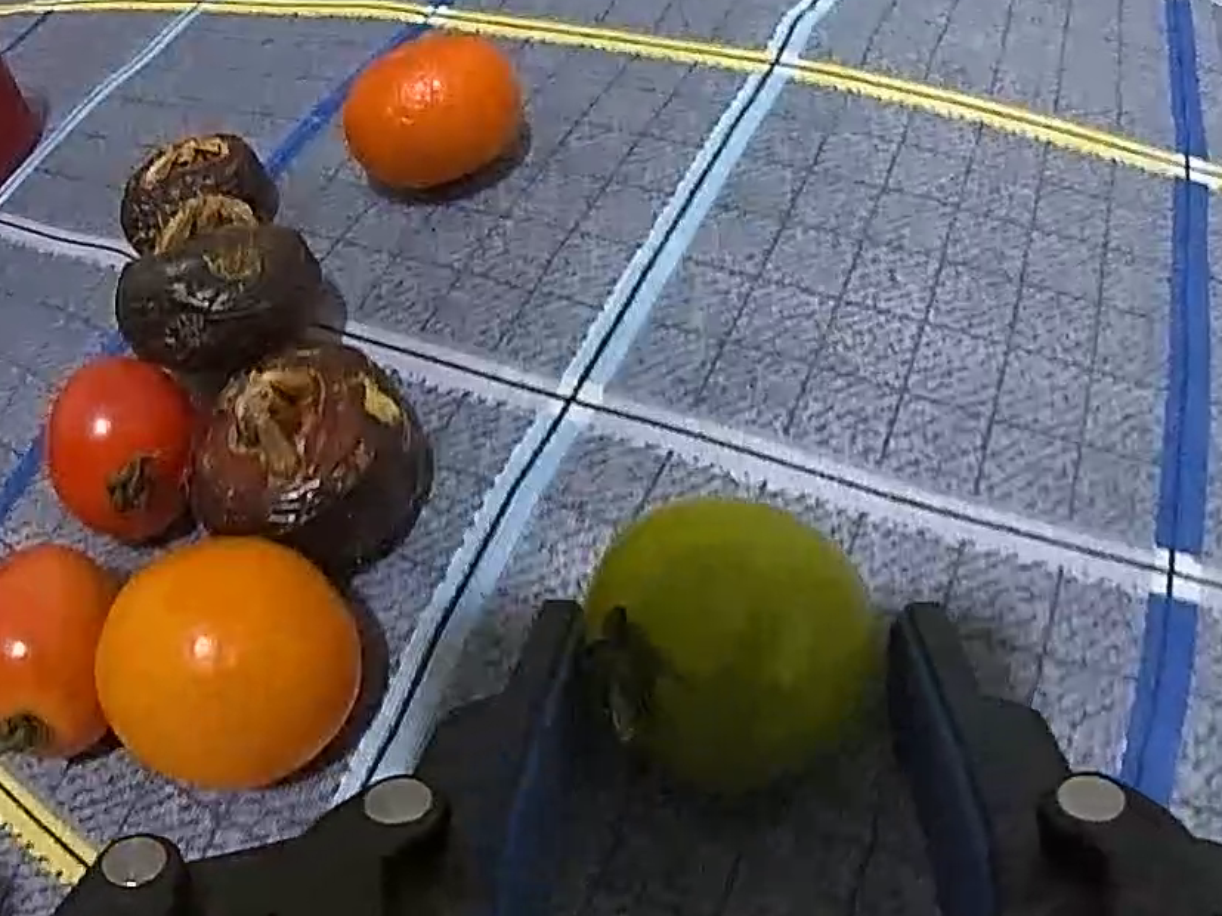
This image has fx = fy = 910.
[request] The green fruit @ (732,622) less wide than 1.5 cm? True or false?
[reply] False
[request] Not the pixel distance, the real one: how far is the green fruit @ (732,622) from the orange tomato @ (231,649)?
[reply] 6.2 cm
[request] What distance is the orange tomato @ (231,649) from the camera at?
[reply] 9.7 cm
